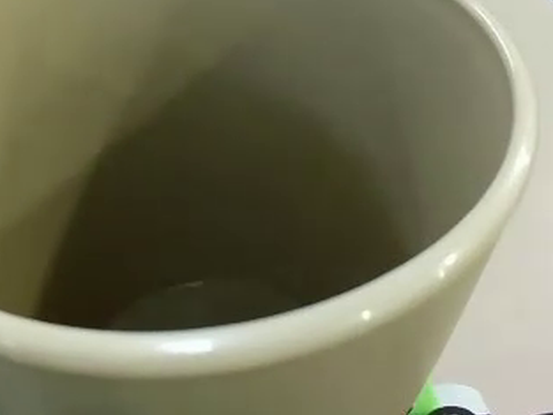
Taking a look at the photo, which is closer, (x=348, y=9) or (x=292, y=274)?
(x=348, y=9)

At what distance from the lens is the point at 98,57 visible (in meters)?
0.122

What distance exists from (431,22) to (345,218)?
0.173ft

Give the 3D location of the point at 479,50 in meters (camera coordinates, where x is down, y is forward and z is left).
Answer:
(-0.023, 0.091, -0.031)

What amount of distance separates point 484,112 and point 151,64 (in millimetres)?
71

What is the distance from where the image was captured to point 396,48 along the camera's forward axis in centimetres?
11.1

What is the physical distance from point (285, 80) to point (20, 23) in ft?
0.179

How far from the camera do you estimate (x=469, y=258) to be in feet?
0.205

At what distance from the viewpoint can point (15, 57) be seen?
109 millimetres

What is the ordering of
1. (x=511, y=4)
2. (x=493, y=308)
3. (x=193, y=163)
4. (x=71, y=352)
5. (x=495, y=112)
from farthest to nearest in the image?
(x=511, y=4) > (x=493, y=308) > (x=193, y=163) > (x=495, y=112) > (x=71, y=352)

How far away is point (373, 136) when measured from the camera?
0.124 metres

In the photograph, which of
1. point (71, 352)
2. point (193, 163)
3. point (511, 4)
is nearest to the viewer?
point (71, 352)

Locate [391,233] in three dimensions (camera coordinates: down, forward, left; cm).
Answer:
(0.6, 13.0, -2.4)

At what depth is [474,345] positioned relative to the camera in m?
0.241

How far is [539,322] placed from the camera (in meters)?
0.248

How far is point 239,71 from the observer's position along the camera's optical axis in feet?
0.431

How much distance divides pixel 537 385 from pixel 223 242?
14.6 cm

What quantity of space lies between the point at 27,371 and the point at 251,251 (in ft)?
0.353

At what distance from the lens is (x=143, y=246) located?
15.6 cm

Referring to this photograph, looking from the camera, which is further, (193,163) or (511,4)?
(511,4)

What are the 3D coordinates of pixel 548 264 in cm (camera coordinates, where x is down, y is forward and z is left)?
(2.7, 27.1, -12.3)

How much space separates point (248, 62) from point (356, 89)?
0.078ft
